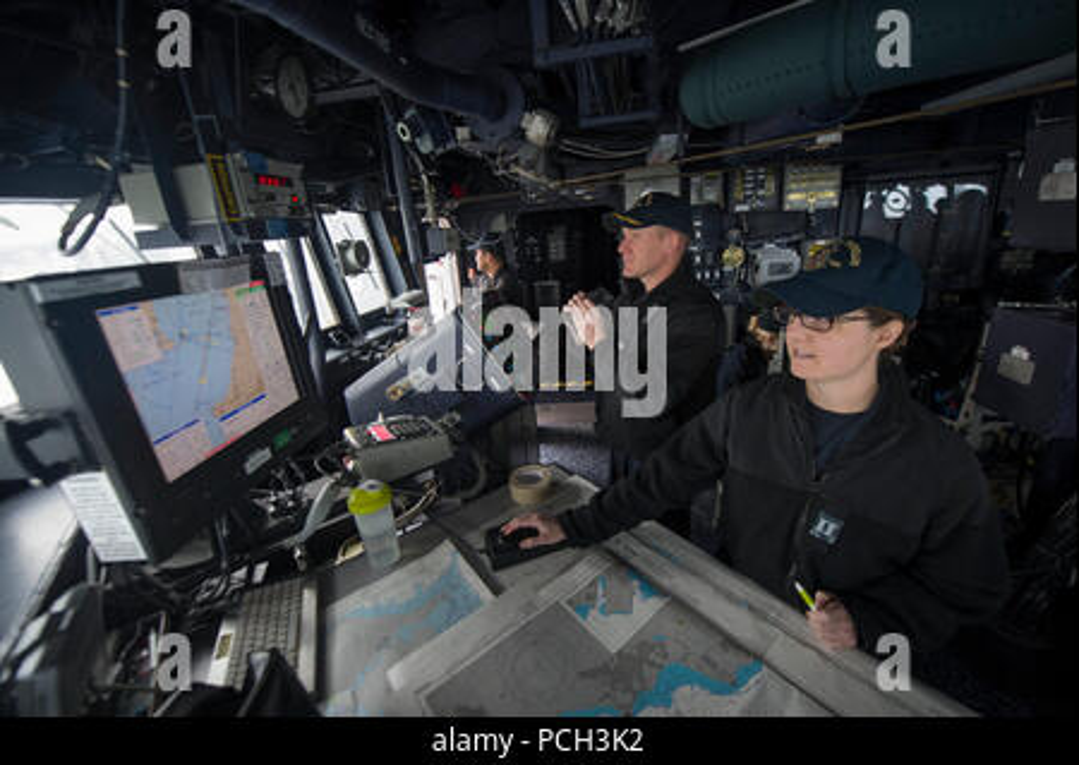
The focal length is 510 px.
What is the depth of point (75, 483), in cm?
62.6
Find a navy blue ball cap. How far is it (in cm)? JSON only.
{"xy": [852, 279], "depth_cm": 79.4}
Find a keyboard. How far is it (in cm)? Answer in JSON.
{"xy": [269, 631], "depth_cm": 72.3}
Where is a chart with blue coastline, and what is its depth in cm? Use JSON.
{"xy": [615, 658], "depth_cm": 64.9}
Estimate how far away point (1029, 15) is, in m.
0.966
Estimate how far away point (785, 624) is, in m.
0.680
